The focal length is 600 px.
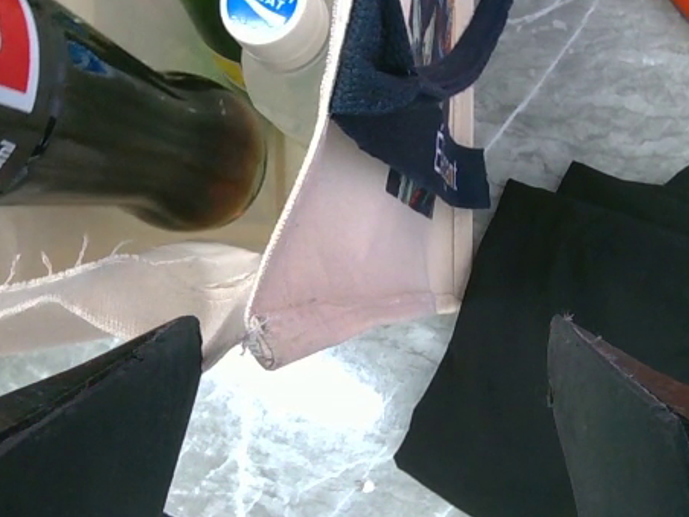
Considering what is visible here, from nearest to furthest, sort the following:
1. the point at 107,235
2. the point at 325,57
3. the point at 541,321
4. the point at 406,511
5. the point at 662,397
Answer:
the point at 662,397 → the point at 325,57 → the point at 107,235 → the point at 541,321 → the point at 406,511

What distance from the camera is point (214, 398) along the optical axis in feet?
1.37

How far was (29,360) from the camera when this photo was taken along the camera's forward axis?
46.3 cm

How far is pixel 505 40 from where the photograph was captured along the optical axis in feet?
1.22

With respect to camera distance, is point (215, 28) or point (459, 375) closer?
point (215, 28)

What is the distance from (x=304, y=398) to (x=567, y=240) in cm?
19.6

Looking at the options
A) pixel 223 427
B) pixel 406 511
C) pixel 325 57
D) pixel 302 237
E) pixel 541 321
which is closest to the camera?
pixel 302 237

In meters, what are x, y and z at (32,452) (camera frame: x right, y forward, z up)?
(-0.044, 0.088, -0.027)

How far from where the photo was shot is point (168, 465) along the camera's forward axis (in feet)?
0.44

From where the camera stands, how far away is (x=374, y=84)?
5.41 inches

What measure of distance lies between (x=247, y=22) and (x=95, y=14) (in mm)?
124

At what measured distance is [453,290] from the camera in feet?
1.16

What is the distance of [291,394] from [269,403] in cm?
1.8

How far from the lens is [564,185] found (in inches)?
13.58

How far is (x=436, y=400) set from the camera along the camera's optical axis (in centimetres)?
35.3

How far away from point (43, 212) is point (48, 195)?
68 mm

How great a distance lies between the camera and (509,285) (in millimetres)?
346

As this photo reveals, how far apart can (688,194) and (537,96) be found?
11.1 centimetres

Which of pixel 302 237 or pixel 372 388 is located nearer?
pixel 302 237

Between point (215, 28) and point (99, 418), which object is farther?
point (215, 28)

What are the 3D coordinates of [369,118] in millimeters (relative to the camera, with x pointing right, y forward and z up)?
(6, 144, 34)

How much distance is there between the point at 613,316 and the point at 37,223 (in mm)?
279

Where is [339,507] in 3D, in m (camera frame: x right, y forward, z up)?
(-0.003, 0.386, -0.160)
